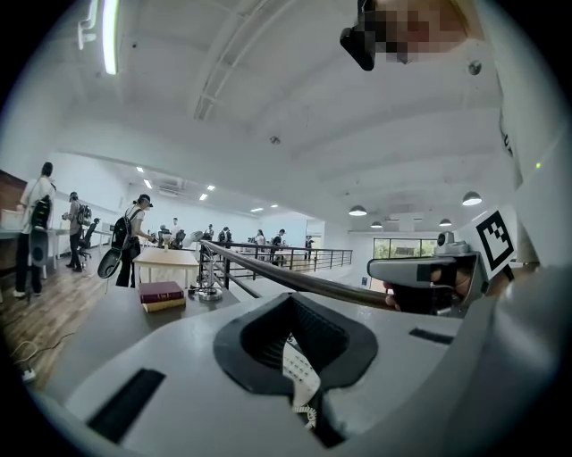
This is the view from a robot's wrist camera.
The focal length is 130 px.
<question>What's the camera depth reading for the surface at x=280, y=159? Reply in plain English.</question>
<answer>I'd estimate 3.50 m.</answer>
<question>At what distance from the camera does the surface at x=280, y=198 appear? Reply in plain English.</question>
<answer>Maybe 3.71 m.</answer>
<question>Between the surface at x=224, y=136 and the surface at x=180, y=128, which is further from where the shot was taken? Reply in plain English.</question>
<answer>The surface at x=224, y=136, by depth.</answer>
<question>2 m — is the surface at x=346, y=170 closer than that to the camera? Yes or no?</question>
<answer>No</answer>
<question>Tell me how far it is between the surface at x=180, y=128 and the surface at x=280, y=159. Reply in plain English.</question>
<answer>2.49 m</answer>
